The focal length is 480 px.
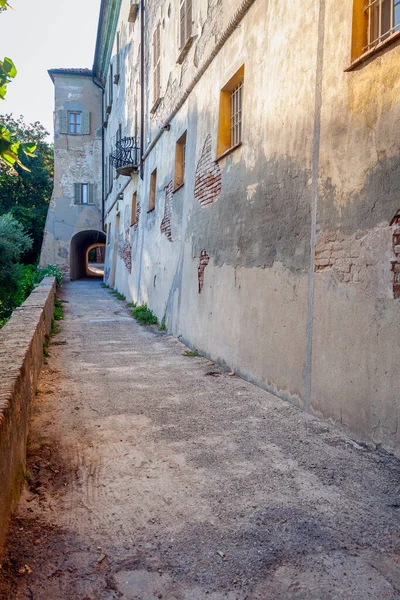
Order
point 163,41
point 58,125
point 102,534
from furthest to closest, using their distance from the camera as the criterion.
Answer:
point 58,125
point 163,41
point 102,534

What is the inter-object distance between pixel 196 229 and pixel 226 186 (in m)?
1.39

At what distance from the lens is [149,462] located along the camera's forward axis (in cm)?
312

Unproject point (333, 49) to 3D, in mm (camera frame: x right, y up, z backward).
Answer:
(1053, 1976, -3758)

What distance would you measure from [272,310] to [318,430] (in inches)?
55.3

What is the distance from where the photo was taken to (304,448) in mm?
3375

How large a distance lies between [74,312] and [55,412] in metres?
7.78

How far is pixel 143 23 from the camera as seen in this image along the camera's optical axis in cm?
1241

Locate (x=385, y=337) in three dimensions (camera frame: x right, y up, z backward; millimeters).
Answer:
(1217, -246, -3125)

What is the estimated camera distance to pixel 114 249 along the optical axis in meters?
19.4

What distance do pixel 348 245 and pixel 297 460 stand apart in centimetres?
159

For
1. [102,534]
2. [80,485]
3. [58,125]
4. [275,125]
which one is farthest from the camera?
[58,125]

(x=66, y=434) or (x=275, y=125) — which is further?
(x=275, y=125)

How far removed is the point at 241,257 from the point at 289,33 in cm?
229

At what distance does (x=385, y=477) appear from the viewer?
9.34ft

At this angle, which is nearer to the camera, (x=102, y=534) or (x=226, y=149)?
(x=102, y=534)

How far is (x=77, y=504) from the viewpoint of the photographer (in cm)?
256

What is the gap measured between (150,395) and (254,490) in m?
2.15

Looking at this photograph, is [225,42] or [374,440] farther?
[225,42]

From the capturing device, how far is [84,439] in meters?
3.49

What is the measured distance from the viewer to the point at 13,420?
93.8 inches

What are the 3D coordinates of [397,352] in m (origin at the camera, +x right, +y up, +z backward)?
(1.25, -0.33, -3.00)

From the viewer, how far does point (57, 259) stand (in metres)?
23.5
